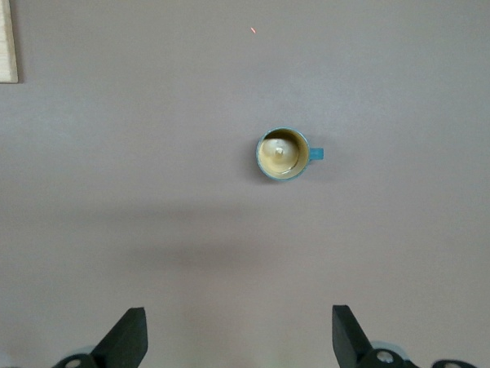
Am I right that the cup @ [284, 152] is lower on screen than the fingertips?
no

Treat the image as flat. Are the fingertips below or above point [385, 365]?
above

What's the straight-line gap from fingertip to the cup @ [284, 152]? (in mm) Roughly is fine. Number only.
434

